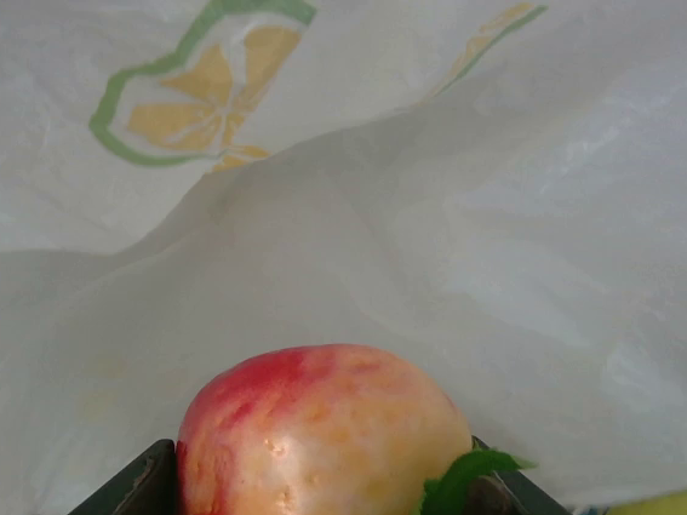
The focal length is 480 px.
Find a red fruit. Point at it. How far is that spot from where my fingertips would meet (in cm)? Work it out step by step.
Where the fingertips would meet: at (316, 464), depth ≈ 9.5 cm
Red fruit: at (315, 467), depth ≈ 6.9 cm
Forward = object depth − fingertip depth = 6.9 − 9.5 = -2.6 cm
Right of the fingertips ≈ -0.1 cm
Down from the fingertips ≈ -0.9 cm
Distance = √(forward² + right² + down²) = √((-2.6)² + (-0.1)² + (-0.9)²) = 2.8 cm
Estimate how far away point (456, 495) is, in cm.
7.2
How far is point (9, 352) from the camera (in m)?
0.227
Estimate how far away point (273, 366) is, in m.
0.084
